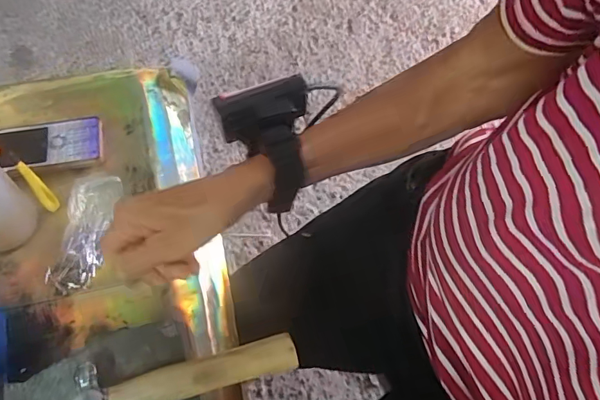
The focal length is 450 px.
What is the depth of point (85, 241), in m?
0.413
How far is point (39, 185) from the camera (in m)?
0.400
